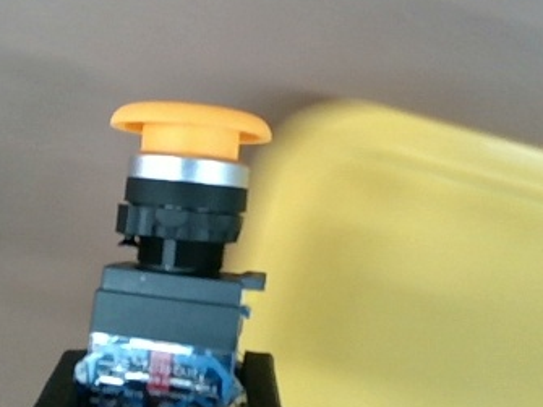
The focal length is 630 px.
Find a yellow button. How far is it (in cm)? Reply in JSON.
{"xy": [180, 128], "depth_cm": 14.1}
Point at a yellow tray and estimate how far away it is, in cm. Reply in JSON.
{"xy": [501, 304], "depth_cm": 26.5}
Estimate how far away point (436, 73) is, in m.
0.241
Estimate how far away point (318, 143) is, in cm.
24.3
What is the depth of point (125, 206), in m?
0.144
